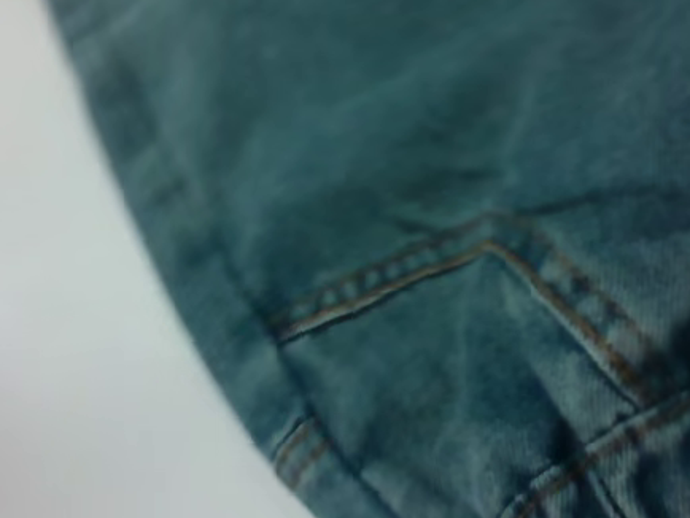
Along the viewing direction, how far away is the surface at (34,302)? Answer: It's 282 mm away.
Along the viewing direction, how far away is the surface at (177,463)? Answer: It's 249 mm away.
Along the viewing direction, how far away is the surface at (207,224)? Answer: It's 269 mm away.
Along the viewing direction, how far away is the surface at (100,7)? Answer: It's 311 mm away.
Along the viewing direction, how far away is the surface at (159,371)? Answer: It's 260 mm away.
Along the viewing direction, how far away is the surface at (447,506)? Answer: It's 219 mm away.
